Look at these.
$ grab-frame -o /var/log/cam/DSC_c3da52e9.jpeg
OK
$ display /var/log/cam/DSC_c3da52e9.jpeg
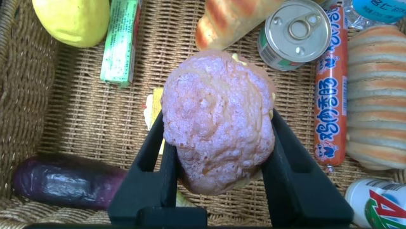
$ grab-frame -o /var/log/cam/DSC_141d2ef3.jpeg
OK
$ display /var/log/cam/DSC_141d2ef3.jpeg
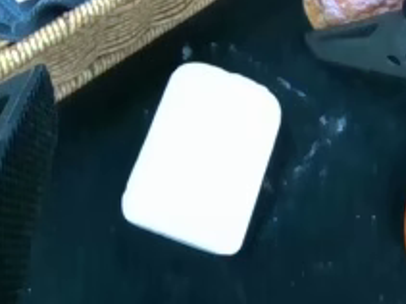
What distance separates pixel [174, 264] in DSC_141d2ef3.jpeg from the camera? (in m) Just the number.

0.303

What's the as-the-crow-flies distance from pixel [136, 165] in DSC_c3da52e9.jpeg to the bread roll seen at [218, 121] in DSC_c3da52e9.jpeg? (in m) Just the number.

0.034

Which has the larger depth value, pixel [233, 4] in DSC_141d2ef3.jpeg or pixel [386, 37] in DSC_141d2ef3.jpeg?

pixel [233, 4] in DSC_141d2ef3.jpeg

